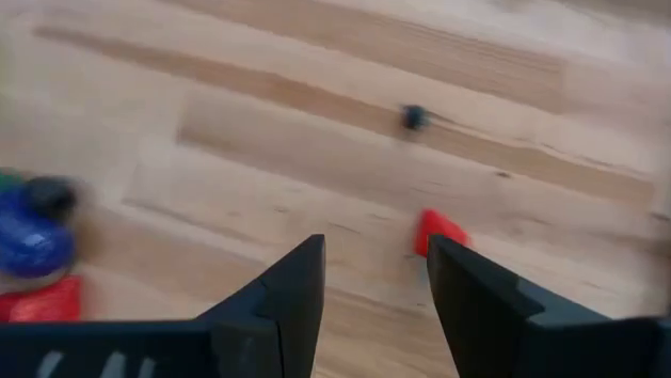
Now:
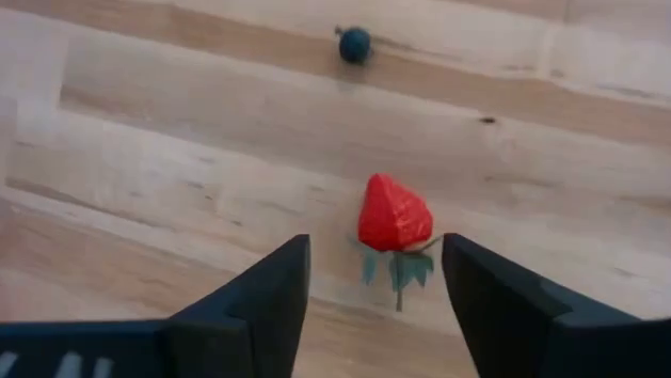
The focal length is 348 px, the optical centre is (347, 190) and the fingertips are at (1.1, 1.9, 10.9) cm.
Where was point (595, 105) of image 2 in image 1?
[574, 168]
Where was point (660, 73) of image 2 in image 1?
[614, 150]
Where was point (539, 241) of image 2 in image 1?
[536, 261]
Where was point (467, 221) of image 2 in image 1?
[486, 244]
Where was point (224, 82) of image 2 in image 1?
[312, 134]
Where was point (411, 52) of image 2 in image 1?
[451, 124]
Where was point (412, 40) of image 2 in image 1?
[453, 116]
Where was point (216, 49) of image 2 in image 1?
[308, 110]
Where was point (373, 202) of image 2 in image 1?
[421, 228]
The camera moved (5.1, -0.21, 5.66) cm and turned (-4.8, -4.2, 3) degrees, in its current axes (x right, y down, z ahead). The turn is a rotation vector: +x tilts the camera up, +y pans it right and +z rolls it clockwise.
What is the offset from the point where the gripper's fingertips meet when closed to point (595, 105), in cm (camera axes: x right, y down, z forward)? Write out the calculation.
In image 1: (574, 168)
Lens distortion: small
Without the rotation = (574, 168) rotated by (4.8, 4.2, -3) degrees = (613, 123)
Parallax in x = 613 - 595 = 18 px
Pixels from centre = 613 - 347 = 266 px
Depth = (focal length · move right - pixels from centre · move ahead) / parallax = (348 · 5.1 - 266 · 5.66) / 18 = (1774.8 - 1505.56) / 18 = 269.24 / 18 = 15.0 cm
Right of the camera ≈ 10.8 cm
Down from the camera ≈ -3.8 cm
From the fingertips = (right, down, depth) - fingertips = (10.8, -3.8, 15.0) - (1.1, 1.9, 10.9) = (9.7, -5.7, 4.1) cm
Between the fingers? no
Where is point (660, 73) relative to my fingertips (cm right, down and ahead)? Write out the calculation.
In image 1: (614, 150)
Lens distortion: small
Without the rotation = (614, 150) rotated by (4.8, 4.2, -3) degrees = (658, 101)
Parallax in y = 101 - 73 = 28 px
Pixels from centre = 101 - 190 = -89 px
Depth = (focal length · move down - pixels from centre · move ahead) / parallax = (348 · (-0.21) - (-89) · 5.66) / 28 = (-73.08 - (-503.74)) / 28 = 430.66 / 28 = 15.4 cm
Right of the camera ≈ 14.0 cm
Down from the camera ≈ -5.2 cm
From the fingertips = (right, down, depth) - fingertips = (14.0, -5.2, 15.4) - (1.1, 1.9, 10.9) = (12.9, -7.1, 4.5) cm
Between the fingers? no
